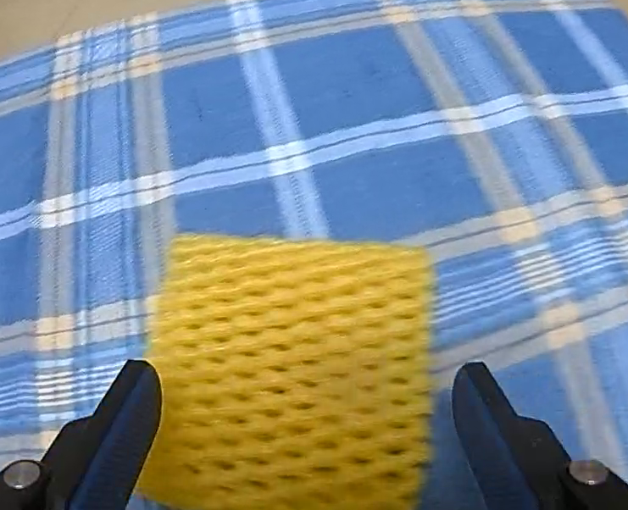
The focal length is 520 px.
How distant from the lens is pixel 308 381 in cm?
13.5

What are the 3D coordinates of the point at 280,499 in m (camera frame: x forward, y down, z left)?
(0.122, 0.062, 0.008)

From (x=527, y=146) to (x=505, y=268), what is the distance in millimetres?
52

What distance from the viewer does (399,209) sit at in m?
0.166

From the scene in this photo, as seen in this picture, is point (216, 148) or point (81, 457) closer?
point (81, 457)

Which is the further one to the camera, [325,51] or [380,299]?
[325,51]

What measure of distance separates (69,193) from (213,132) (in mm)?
59

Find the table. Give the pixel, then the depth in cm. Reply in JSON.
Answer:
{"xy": [336, 81], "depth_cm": 19.5}

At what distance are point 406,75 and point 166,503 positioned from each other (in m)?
0.172

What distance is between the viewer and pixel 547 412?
0.435ft

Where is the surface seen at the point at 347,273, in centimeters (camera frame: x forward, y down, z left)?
(15.0, 0.5, -1.0)

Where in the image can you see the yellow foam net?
(290,395)

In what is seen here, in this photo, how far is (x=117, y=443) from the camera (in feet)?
0.294

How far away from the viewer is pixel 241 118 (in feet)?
0.619

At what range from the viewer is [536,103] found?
7.37 inches

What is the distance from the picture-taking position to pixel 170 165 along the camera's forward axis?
17.9cm

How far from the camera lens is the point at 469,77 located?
195 mm

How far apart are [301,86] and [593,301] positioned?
132 mm

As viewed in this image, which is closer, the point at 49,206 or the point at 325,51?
the point at 49,206
